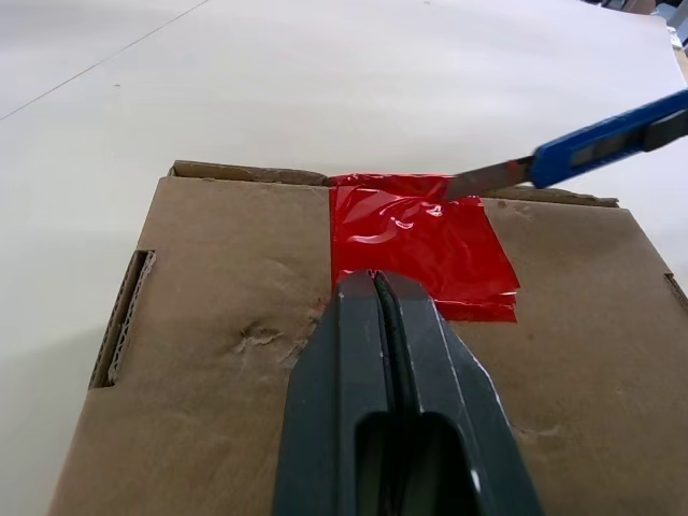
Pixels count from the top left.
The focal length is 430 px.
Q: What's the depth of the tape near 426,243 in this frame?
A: 12.4 cm
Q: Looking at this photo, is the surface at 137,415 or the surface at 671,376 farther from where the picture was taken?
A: the surface at 671,376
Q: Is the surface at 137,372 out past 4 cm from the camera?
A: yes
